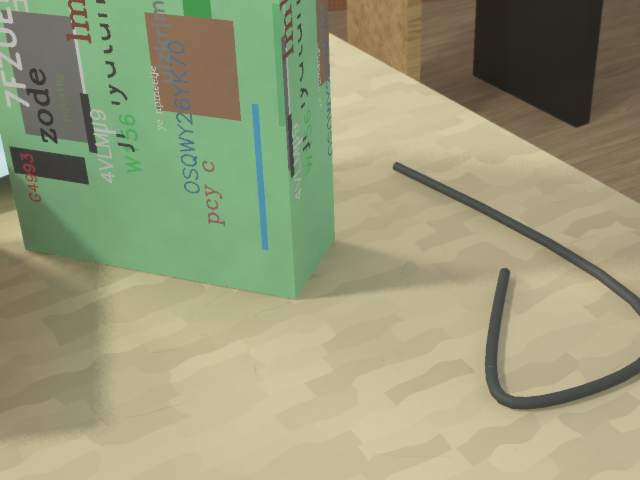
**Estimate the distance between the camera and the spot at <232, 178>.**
19.7 in

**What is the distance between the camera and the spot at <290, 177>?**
19.3 in

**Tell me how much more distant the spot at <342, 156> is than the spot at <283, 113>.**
7.3 in

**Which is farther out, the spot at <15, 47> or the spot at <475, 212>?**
the spot at <475, 212>

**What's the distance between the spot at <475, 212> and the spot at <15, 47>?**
10.4 in

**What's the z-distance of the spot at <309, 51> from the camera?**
19.3 in

